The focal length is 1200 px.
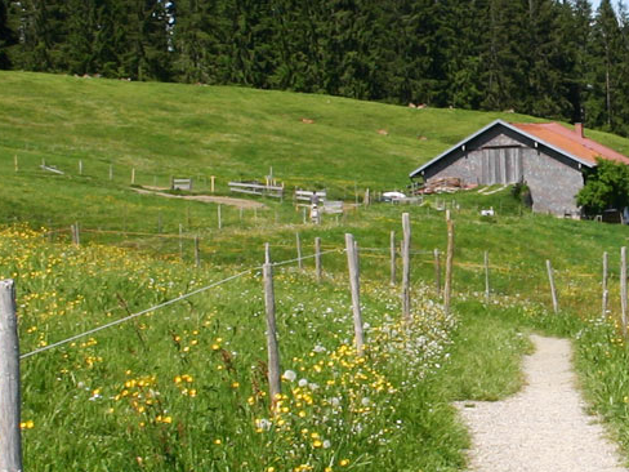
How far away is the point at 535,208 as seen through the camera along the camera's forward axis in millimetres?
65966

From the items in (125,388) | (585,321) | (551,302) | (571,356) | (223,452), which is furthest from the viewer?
(551,302)

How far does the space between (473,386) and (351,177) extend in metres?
59.6

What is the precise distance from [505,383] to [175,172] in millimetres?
57297

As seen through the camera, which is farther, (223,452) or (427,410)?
(427,410)

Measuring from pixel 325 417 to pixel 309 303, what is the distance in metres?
10.2

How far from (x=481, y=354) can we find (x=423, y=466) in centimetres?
714

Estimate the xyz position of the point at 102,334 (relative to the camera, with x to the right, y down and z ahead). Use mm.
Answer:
(-2013, 1010, 13297)

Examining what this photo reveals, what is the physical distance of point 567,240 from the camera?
4535 cm

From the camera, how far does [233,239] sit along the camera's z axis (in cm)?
4173

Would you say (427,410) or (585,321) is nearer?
(427,410)

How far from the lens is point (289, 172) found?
73.6 metres

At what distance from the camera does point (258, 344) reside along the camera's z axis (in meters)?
13.2

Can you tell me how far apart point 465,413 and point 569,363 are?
182 inches

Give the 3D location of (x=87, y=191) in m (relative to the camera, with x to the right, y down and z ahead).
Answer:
(-8.65, -1.78, 53.60)

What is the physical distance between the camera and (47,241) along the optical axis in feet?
100

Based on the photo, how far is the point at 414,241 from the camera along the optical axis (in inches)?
1677

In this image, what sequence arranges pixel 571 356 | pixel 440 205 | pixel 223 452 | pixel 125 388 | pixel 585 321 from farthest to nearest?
pixel 440 205, pixel 585 321, pixel 571 356, pixel 125 388, pixel 223 452

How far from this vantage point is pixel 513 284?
3439 cm

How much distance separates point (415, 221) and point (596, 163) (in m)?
18.8

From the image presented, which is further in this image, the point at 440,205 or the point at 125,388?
the point at 440,205

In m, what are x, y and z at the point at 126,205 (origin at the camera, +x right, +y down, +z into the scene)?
(-6.62, -1.12, 49.53)

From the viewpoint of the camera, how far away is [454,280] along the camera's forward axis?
34703mm
